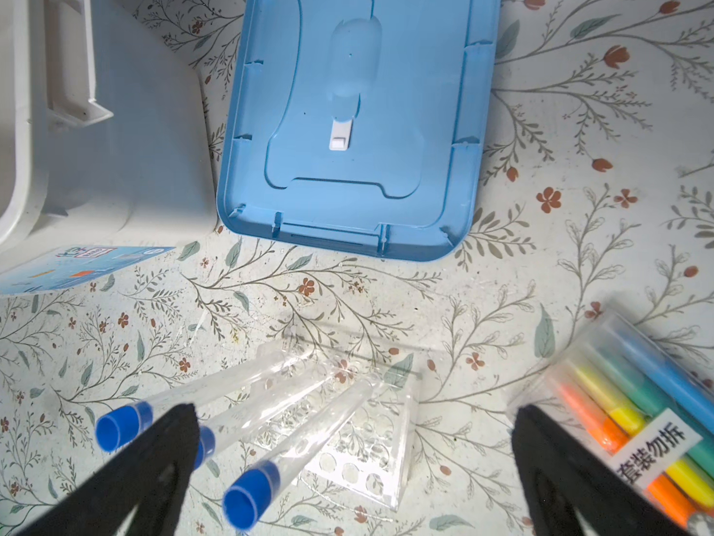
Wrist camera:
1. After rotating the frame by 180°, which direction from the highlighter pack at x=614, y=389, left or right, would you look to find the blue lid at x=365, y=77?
right
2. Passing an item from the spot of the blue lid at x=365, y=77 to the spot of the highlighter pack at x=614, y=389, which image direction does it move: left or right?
right
